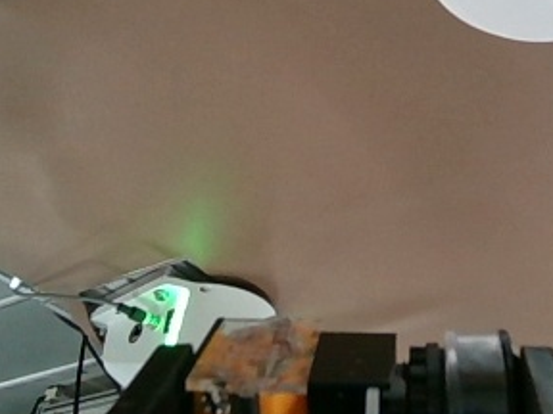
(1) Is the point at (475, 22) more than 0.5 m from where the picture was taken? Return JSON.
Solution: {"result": false}
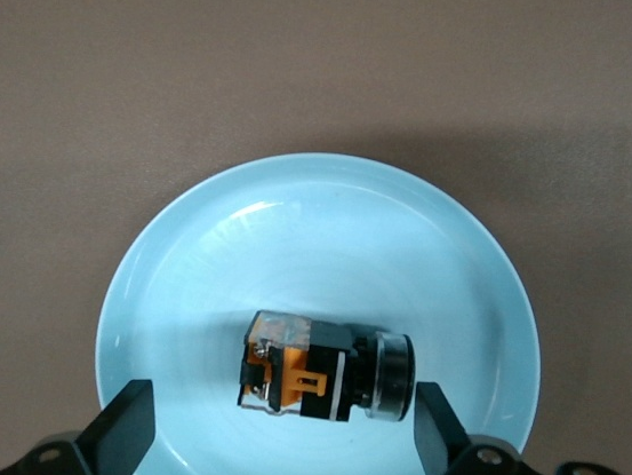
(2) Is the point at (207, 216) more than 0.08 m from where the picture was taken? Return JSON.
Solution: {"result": true}
